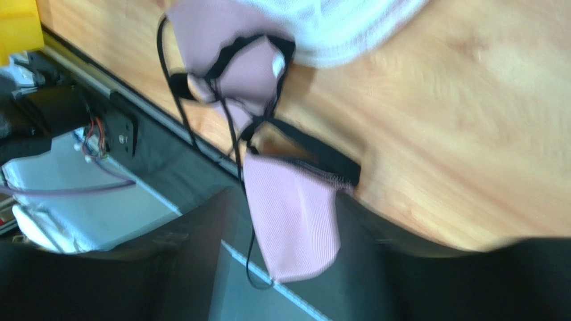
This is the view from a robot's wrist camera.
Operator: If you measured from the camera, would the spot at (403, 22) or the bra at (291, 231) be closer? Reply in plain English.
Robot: It looks like the spot at (403, 22) is nearer.
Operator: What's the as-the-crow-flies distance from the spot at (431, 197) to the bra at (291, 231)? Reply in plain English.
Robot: I'd say 12.7 cm.
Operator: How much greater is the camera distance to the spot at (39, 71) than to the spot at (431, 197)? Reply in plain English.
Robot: Something like 16.6 cm.
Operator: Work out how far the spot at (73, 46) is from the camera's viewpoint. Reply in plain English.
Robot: That's 36.4 cm.
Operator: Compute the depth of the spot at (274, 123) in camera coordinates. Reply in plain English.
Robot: Depth: 25.3 cm.
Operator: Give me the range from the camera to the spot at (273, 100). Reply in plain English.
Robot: The camera is 25.3 cm from the spot at (273, 100).
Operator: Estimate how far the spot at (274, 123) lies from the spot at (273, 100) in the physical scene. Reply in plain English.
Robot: Close to 2.0 cm.
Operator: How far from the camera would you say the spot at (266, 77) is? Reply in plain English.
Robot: Roughly 24.9 cm from the viewpoint.
